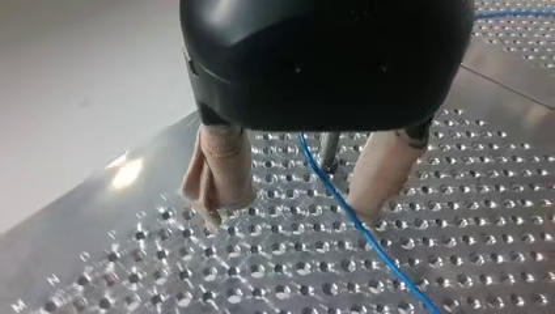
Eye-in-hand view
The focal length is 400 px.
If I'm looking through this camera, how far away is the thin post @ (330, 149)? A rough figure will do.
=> Maybe 282 millimeters.
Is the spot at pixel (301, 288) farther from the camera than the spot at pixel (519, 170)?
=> No.
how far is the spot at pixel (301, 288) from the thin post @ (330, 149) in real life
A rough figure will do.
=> Approximately 99 millimeters.
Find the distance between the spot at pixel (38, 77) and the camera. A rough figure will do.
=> The depth is 340 millimeters.
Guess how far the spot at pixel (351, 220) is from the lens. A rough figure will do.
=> 268 millimeters from the camera.
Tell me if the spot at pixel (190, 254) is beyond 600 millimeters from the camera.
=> No.
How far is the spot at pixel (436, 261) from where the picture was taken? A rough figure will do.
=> Roughly 254 millimeters from the viewpoint.
